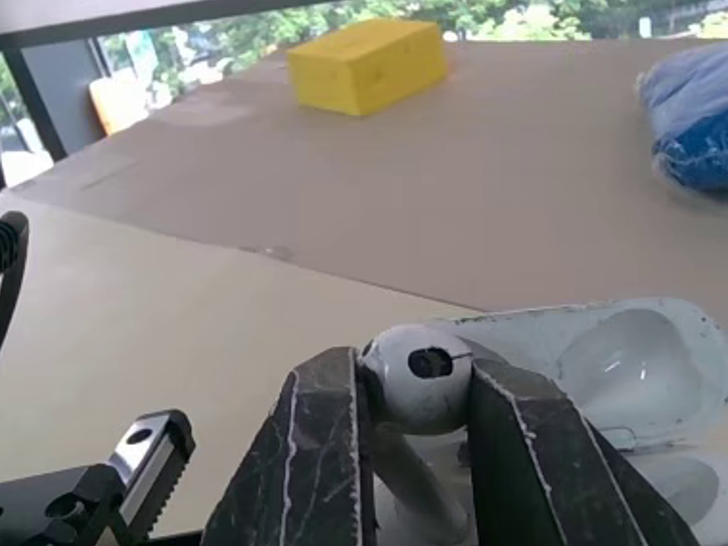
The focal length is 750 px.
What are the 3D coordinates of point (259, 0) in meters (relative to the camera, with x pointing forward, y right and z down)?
(1.023, -0.142, -0.368)

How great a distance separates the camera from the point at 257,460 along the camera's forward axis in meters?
0.071

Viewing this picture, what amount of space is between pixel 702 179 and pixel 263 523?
342 mm

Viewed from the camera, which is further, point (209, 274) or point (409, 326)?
point (209, 274)

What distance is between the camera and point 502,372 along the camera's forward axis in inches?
3.53

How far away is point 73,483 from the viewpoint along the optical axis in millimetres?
132

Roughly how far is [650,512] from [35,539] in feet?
0.317

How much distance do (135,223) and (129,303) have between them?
0.394 ft

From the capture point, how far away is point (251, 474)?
6.9 centimetres

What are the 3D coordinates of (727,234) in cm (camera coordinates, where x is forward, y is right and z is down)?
(35.1, 17.1, -1.8)

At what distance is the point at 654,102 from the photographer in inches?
16.20

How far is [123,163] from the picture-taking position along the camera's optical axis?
0.645m

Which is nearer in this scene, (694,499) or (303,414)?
(303,414)

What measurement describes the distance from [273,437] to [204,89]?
0.768m

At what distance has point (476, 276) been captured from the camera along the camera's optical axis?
36.3cm

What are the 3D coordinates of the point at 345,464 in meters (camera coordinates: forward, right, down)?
(0.068, -0.002, 0.018)

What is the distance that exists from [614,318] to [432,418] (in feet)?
0.111

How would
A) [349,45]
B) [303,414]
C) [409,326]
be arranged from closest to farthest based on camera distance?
1. [303,414]
2. [409,326]
3. [349,45]

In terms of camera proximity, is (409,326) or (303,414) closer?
(303,414)

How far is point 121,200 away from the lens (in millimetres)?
570

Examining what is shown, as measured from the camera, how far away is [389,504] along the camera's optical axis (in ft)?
0.343

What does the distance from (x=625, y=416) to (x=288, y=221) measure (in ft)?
1.214

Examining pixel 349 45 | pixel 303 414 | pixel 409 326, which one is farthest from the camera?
pixel 349 45
